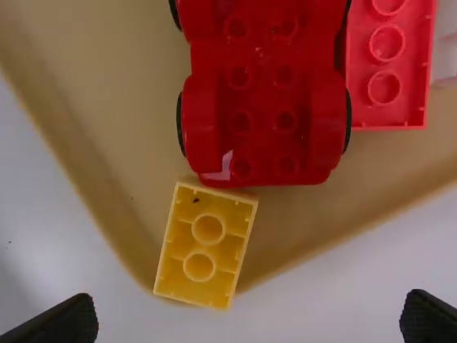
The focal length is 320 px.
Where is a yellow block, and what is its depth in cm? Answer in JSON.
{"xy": [201, 246], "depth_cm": 13.0}
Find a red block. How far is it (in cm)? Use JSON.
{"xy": [387, 69], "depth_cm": 11.5}
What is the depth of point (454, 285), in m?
0.150
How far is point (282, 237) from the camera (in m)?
0.147
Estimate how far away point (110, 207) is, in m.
0.144
